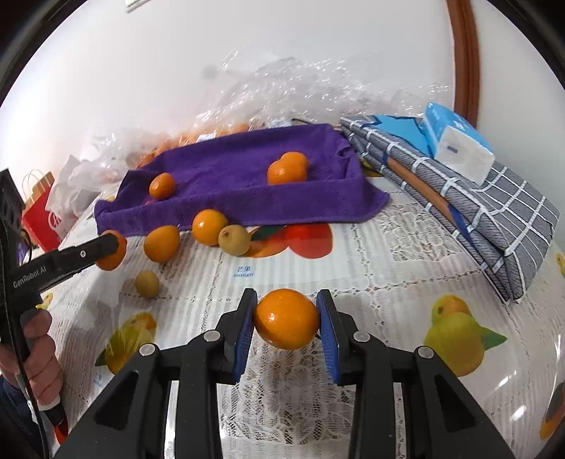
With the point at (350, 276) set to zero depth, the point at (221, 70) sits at 21.4 cm.
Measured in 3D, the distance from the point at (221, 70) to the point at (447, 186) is 50.2 cm.
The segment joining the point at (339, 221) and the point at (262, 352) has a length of 13.0 cm.
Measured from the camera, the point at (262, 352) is 12.3 cm away.
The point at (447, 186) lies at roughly 15.6 cm from the camera.
